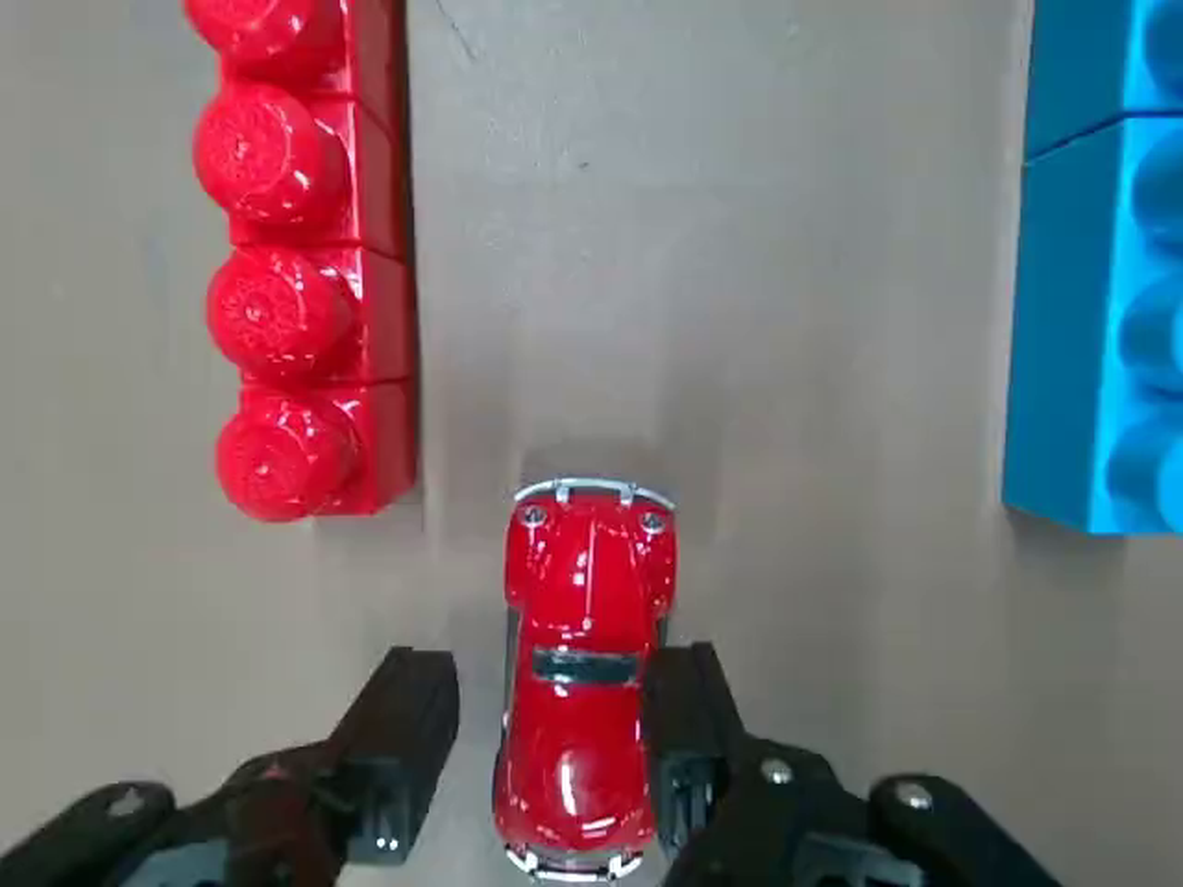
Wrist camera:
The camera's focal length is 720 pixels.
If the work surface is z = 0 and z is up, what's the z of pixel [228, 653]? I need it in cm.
About 0.0 cm.
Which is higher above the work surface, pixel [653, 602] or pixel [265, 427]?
Pixel [265, 427].
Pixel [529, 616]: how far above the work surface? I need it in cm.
About 3.0 cm.
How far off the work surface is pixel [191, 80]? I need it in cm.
About 0.0 cm.
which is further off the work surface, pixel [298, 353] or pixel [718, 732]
Pixel [718, 732].
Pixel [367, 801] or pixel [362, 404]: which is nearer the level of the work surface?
Pixel [362, 404].
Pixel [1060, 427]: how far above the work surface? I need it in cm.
About 2.3 cm.
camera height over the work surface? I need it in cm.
About 20.0 cm.
